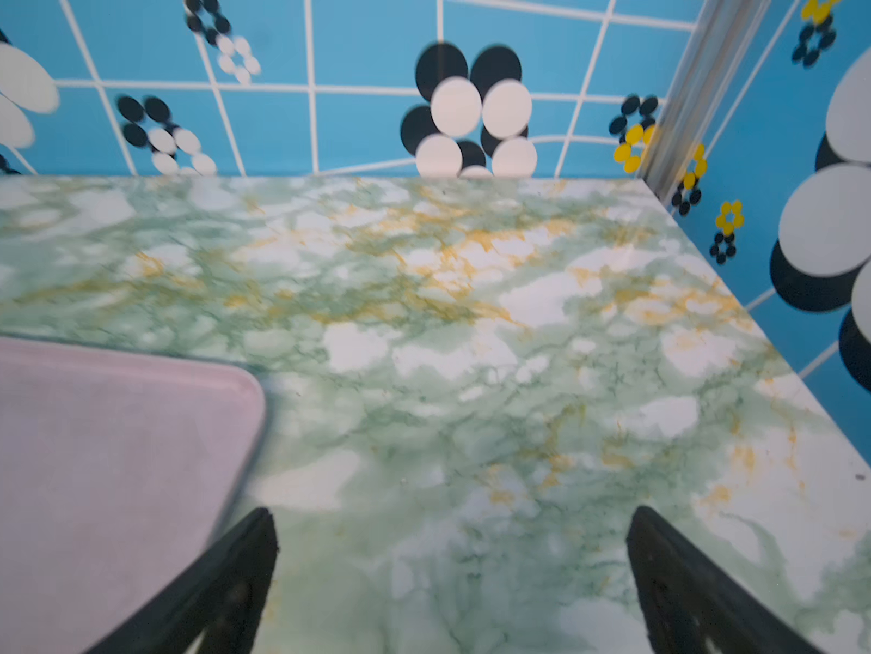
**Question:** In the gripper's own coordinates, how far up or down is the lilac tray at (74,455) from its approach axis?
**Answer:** 57 mm down

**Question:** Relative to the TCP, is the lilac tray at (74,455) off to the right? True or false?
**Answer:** False

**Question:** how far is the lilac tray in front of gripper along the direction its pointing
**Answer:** Approx. 78 mm

